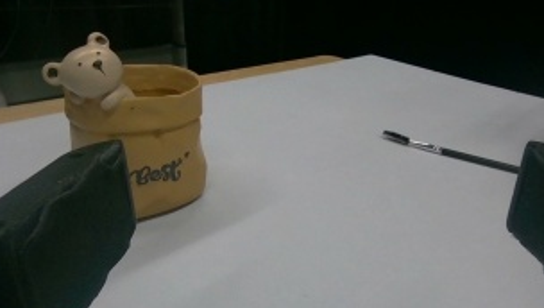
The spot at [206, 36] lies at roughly 2447 mm from the camera.
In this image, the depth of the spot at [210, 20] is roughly 2410 mm.
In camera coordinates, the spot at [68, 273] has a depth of 67 mm.
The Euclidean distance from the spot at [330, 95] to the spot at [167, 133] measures 299 mm.
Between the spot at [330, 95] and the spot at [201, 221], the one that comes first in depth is the spot at [201, 221].
